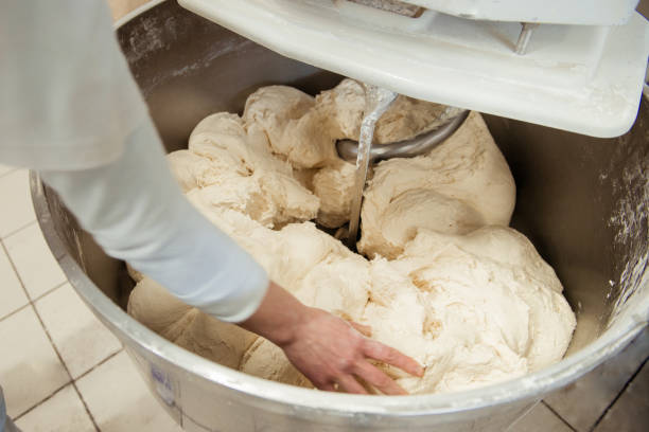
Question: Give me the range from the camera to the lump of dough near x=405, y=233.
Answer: 989 millimetres

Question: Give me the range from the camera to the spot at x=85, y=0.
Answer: 453 millimetres

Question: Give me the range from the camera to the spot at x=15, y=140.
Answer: 461 millimetres

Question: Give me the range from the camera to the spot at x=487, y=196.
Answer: 1015 millimetres

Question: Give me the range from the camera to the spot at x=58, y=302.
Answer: 1223 millimetres

